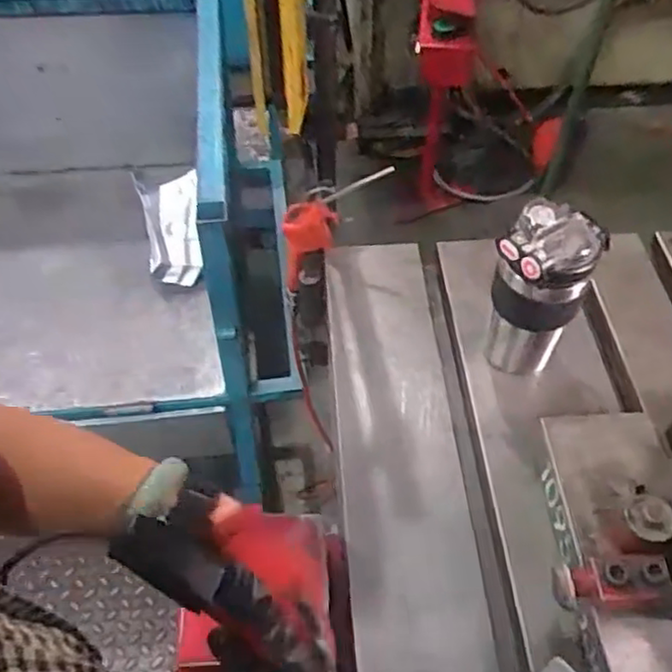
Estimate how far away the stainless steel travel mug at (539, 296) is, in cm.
66.2
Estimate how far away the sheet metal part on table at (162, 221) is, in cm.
125.6
